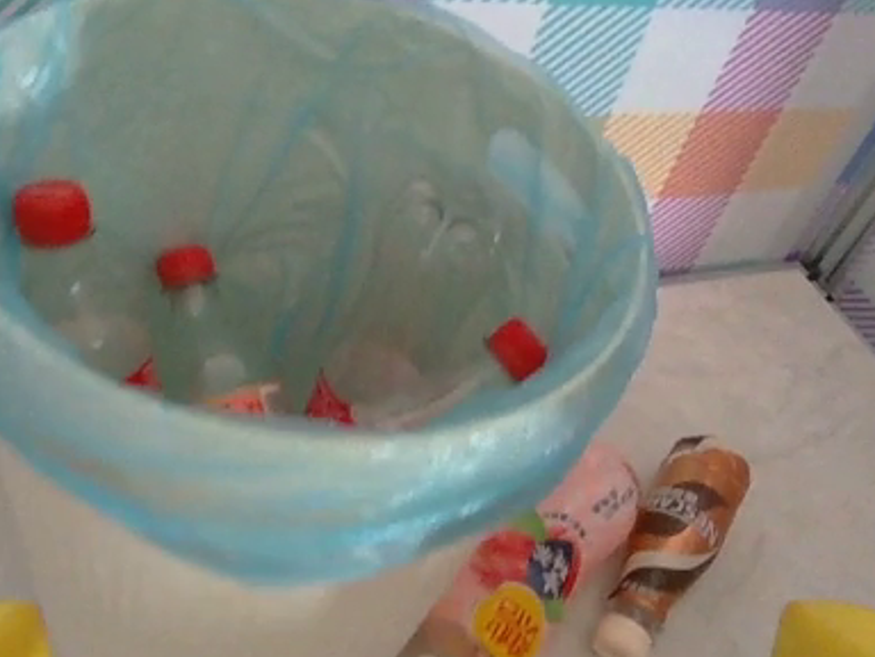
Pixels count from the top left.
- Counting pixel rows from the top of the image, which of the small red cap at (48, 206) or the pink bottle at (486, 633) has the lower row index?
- The small red cap
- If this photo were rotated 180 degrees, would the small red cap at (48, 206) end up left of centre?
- No
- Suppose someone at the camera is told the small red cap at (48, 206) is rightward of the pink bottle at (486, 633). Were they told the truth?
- No
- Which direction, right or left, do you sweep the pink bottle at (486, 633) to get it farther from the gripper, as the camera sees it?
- Right
